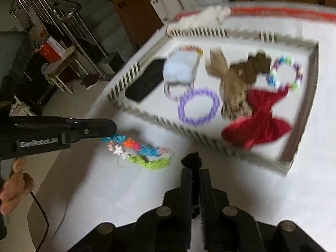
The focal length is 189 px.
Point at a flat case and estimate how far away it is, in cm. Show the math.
Location: (145, 82)
Opposite edges: (141, 74), (156, 88)
Size in the image = sqrt((156 - 141)**2 + (88 - 74)**2) = 21 px
Actual size ~ 3.8 cm
Depth = focal length * actual size / size in the image = 189 * 3.8 / 21 = 34.2 cm
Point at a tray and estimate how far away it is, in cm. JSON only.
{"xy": [301, 131], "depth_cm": 17.8}
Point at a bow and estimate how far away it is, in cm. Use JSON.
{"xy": [259, 125], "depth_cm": 21.3}
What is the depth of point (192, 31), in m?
0.38
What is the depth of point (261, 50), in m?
0.31
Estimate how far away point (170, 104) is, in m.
0.31
